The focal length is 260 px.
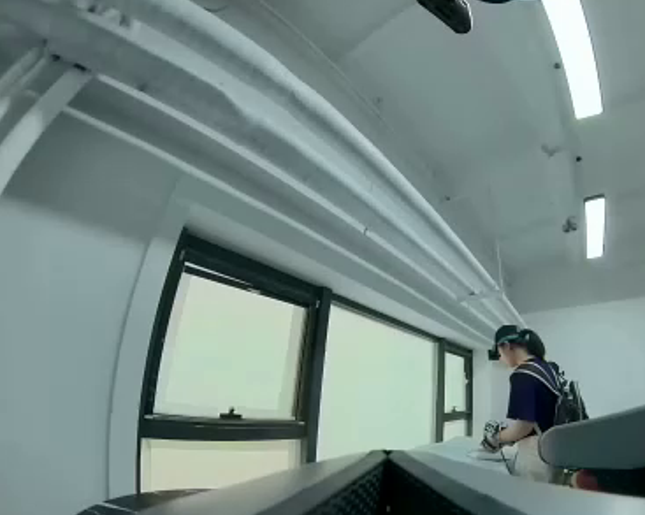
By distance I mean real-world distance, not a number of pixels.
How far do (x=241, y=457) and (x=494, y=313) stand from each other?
275.1cm

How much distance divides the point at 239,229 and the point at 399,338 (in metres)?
1.741

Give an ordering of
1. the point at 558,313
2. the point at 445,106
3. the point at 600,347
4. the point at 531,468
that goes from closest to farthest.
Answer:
the point at 531,468, the point at 445,106, the point at 600,347, the point at 558,313

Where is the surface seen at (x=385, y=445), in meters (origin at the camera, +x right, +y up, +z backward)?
(0.460, -1.518, -1.764)

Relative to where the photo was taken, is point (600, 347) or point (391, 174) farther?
point (600, 347)

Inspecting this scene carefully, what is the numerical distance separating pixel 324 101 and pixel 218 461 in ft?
5.323

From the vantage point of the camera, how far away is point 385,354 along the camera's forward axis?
212.2cm

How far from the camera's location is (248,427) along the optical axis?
47.10 inches

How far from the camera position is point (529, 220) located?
2867 millimetres

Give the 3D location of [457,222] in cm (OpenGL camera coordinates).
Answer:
(149.4, 45.3, -279.9)

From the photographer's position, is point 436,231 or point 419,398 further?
point 419,398

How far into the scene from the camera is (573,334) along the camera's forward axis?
2.784 m

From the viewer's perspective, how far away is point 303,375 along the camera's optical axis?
1.515 metres

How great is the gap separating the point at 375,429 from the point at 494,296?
58.79 inches

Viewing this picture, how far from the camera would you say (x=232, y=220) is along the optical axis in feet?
3.970

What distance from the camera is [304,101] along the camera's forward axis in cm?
88.8

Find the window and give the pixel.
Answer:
(238, 371)

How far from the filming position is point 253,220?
1.279m
